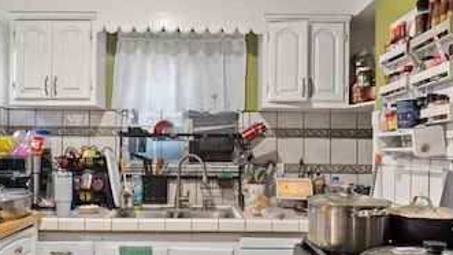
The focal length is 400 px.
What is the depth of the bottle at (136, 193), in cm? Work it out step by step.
Edge pixels: (136, 174), (137, 207)
Physical size: about 24.3 cm
Apparent size = sqrt((137 - 136)^2 + (207 - 174)^2) = 33 px
Distance from the camera = focal length * physical size / apparent size = 400 * 24.3 / 33 = 294.5 cm
